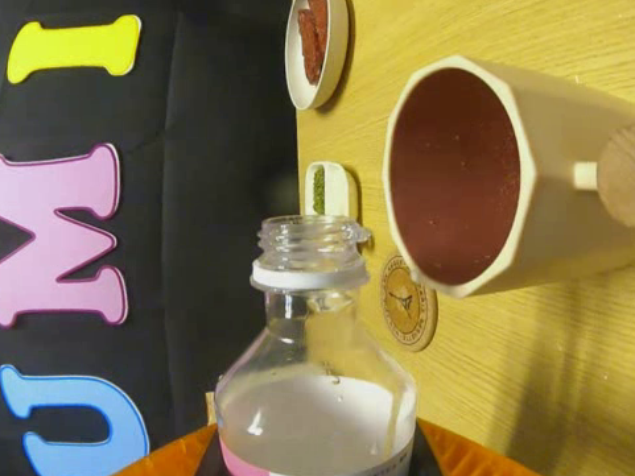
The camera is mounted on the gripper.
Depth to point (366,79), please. Looks like 44.3 cm.
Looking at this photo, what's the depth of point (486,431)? It's 24.1 cm away.
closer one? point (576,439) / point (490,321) Going with point (576,439).
